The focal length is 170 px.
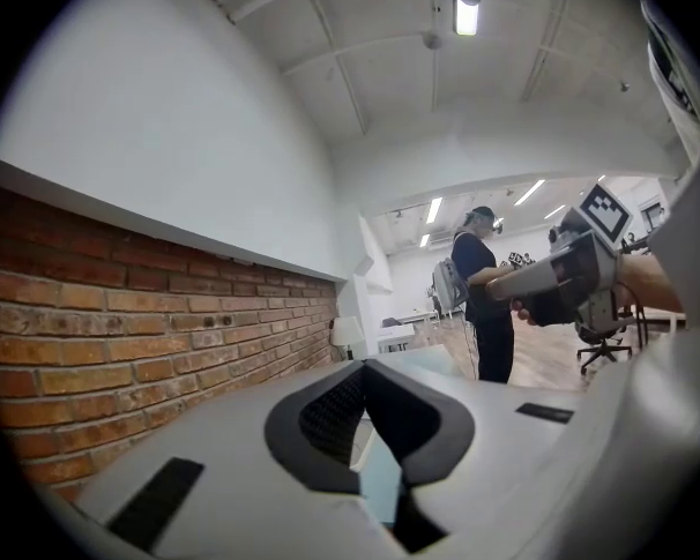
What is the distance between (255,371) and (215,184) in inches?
26.17

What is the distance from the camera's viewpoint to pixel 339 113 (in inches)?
53.07

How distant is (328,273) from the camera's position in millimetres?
1148

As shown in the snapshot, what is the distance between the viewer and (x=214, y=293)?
1.655 ft

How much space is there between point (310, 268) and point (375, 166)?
4.488ft

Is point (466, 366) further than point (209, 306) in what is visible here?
Yes

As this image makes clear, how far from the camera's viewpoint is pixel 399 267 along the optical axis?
479.5 centimetres

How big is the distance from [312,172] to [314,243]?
23.96 inches

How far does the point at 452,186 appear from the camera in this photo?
1.40 metres

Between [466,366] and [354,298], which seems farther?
[466,366]

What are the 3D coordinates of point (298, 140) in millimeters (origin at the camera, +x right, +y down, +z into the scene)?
(-374, -995, 1013)

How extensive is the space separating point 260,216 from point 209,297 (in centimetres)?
34.2

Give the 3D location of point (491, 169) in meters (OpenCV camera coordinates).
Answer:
(1.432, -1.123, 1.269)

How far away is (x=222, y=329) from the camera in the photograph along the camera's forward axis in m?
0.51

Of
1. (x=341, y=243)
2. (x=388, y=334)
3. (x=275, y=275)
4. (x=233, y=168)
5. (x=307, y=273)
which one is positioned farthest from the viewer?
(x=388, y=334)

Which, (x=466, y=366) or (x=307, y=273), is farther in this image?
(x=466, y=366)

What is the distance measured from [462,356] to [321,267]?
271.7cm

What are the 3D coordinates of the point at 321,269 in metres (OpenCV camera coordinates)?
(-0.173, -0.064, 1.053)

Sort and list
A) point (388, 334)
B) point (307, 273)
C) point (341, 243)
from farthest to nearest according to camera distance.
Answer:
point (388, 334)
point (341, 243)
point (307, 273)

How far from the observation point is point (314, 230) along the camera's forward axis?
3.488 feet

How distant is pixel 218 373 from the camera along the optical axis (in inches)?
17.53

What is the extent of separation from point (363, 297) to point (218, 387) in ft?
4.31

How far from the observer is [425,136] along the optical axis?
4.811ft
